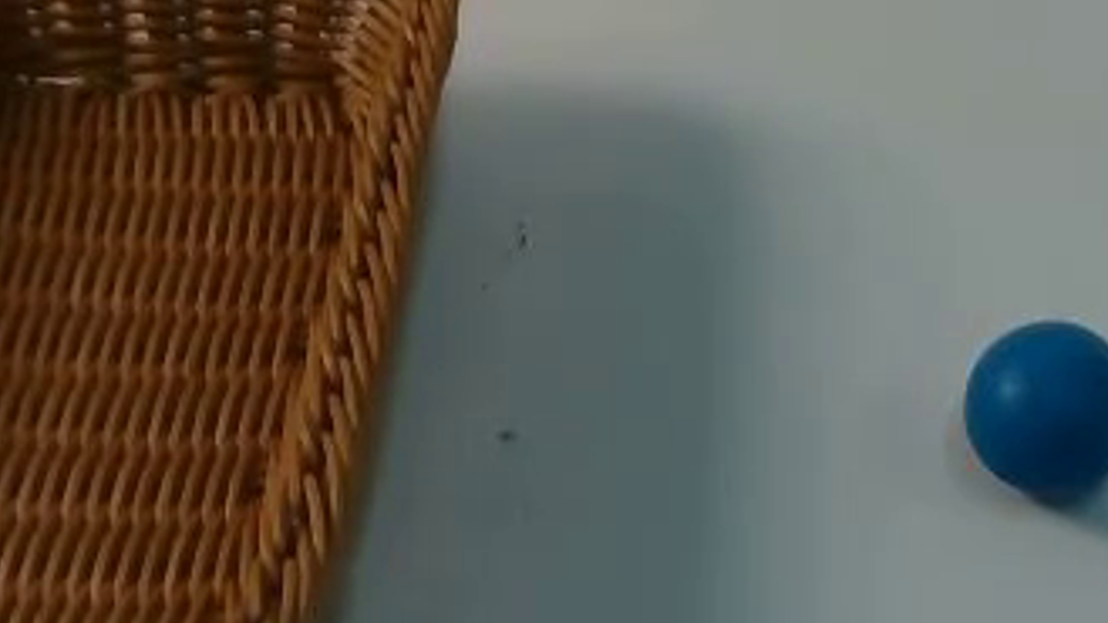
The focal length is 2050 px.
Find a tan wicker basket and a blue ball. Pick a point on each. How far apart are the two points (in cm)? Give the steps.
Tan wicker basket: at (42, 291), depth ≈ 52.8 cm
Blue ball: at (1049, 409), depth ≈ 48.9 cm
Gap across the image ≈ 25.5 cm
Depth gap = 52.8 − 48.9 = 3.9 cm
Total distance = √(gap across the image² + depth gap²) = √(25.5² + 3.9²) = 25.8 cm
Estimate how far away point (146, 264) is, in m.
0.535
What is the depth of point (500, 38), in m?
0.606
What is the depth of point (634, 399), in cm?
52.2
